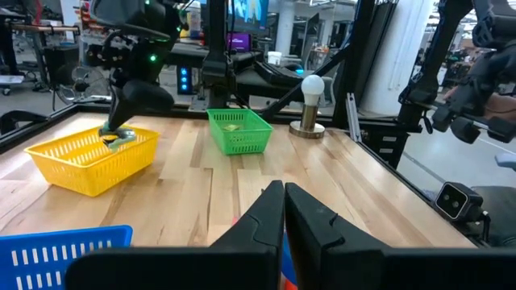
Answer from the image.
Do I correct left or right to get aligned with the green basket at column 246, row 140?
Left.

How much distance separates the camera from the green basket at column 246, row 140?
About 54.8 cm.

